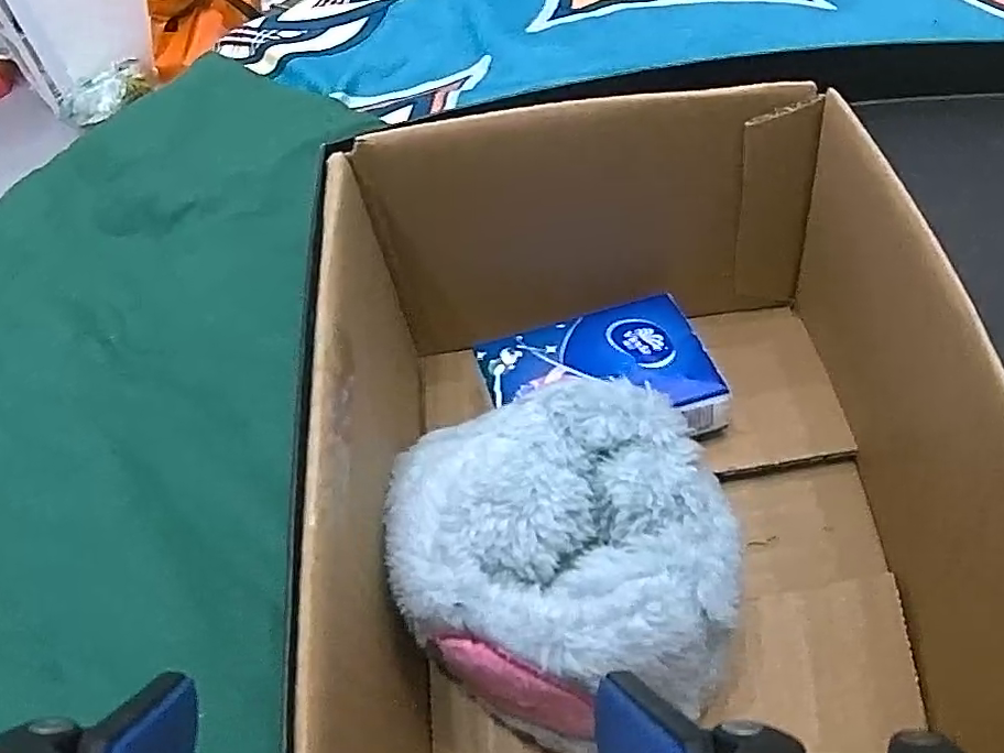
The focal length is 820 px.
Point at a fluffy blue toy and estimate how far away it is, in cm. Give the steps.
Pixel: (559, 535)
Opposite edges: (416, 637), (728, 504)
Apparent size = √((728 − 416)² + (637 − 504)²) = 339 px
True size ≈ 7.7 cm
Distance from the camera = focal length × true size / apparent size = 820 × 7.7 / 339 = 18.6 cm
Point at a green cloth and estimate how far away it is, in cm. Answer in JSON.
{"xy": [21, 495], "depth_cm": 33.8}
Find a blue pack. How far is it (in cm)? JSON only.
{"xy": [639, 341], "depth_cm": 24.4}
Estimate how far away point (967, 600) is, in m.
0.158
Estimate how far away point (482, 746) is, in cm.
21.4
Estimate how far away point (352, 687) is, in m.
0.161
